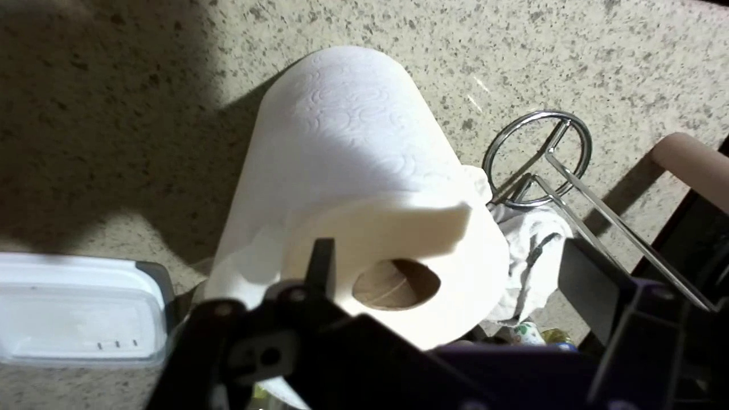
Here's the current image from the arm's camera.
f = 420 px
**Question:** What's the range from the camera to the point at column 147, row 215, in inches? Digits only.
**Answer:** 19.8

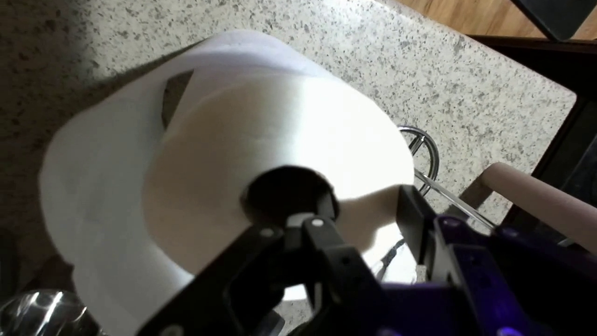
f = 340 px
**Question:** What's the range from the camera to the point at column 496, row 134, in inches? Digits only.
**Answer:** 20.4

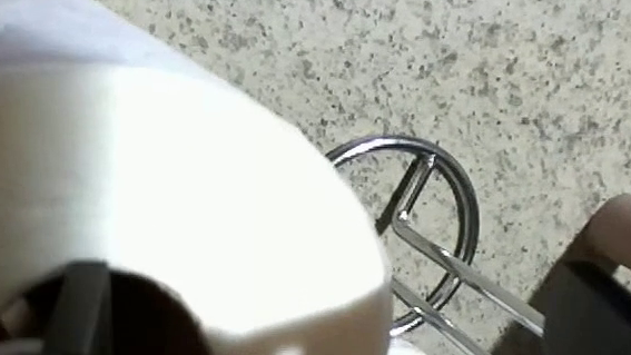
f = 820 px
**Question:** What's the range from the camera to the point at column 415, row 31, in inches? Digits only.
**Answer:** 19.0

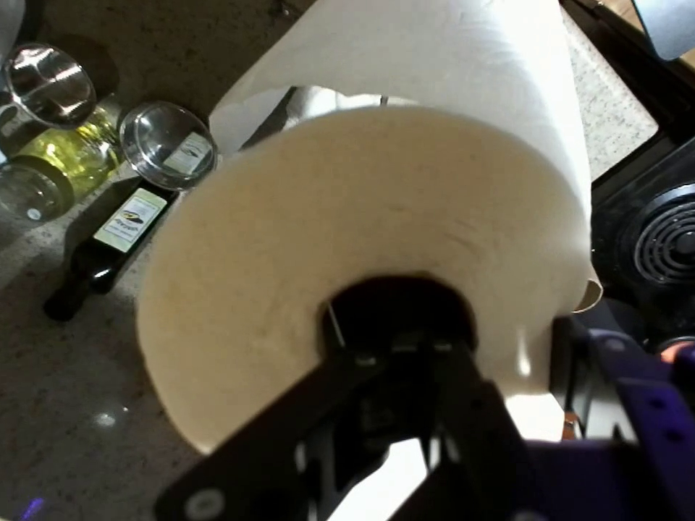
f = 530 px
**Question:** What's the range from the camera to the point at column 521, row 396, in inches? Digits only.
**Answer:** 5.6

